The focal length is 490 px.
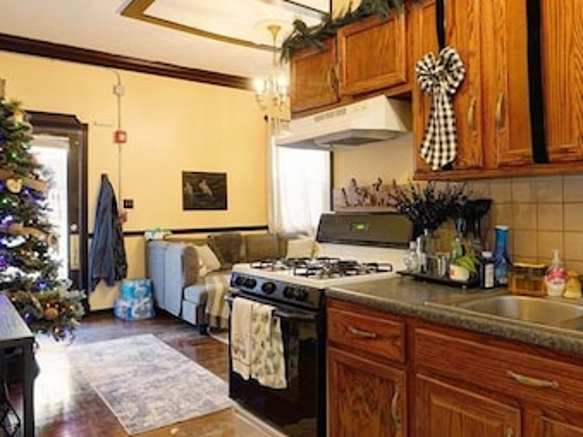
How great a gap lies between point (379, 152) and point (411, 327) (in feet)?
4.09

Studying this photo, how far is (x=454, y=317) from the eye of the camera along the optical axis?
1.52 metres

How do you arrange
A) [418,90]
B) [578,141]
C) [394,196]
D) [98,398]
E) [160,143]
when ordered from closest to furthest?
[578,141]
[418,90]
[394,196]
[98,398]
[160,143]

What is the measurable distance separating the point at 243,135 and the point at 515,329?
222 inches

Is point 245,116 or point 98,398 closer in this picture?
point 98,398

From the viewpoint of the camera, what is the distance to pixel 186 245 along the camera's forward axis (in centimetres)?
530

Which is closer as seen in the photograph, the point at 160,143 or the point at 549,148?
the point at 549,148

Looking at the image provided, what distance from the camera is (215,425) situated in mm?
2948

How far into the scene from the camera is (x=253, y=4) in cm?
415

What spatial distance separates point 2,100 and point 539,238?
383 centimetres

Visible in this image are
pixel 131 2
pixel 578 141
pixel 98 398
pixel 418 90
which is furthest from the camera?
pixel 131 2

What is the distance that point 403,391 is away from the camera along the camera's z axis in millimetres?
1738

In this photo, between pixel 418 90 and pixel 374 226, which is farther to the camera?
pixel 374 226

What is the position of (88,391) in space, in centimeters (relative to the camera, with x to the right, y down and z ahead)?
(-133, 116, 358)

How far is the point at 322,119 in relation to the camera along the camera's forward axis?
8.15 feet

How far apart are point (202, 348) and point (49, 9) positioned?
10.4ft

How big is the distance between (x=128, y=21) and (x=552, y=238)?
13.7ft

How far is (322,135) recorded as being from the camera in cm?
249

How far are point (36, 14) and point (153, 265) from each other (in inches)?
107

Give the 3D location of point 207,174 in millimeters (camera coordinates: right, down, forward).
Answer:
(-1016, -560, 6379)

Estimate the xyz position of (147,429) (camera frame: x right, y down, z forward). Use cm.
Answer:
(-79, 118, 296)

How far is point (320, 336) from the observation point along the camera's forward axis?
6.84ft

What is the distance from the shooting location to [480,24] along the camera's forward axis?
181 centimetres
